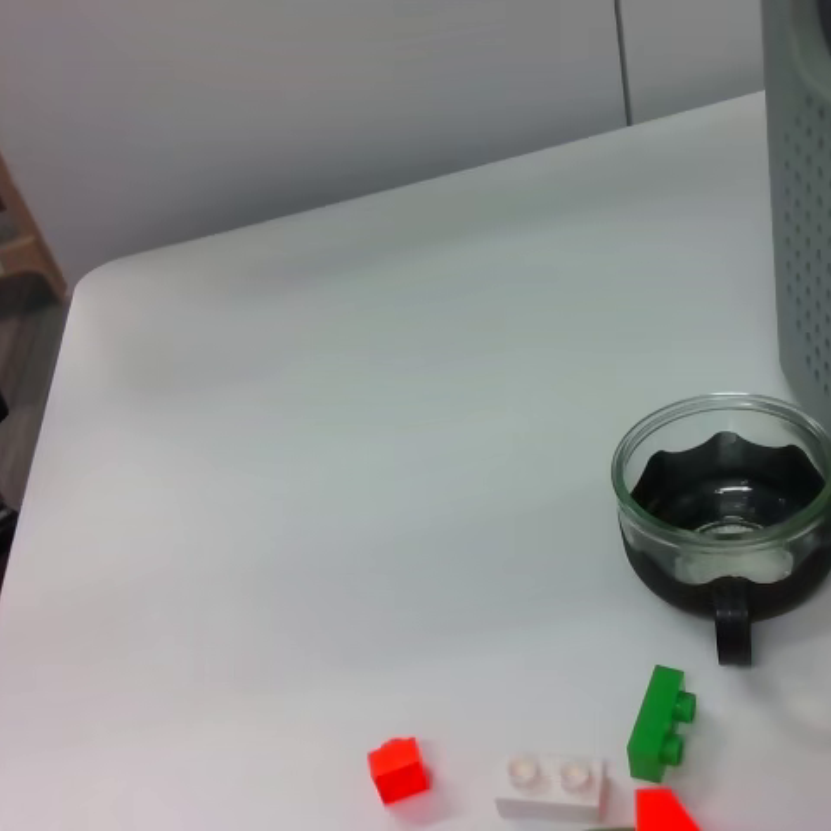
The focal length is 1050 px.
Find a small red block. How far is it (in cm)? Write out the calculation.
Position in the image: (399, 774)
Edge pixels: (387, 741), (406, 795)
Size in pixels = √((406 − 387)² + (795 − 741)²) = 57 px
Actual size ≈ 1.7 cm
Distance from the camera = focal length × actual size / size in pixels = 1050 × 1.7 / 57 = 31.3 cm
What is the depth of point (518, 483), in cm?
42.8
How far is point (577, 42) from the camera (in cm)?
67.1
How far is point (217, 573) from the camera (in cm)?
42.1
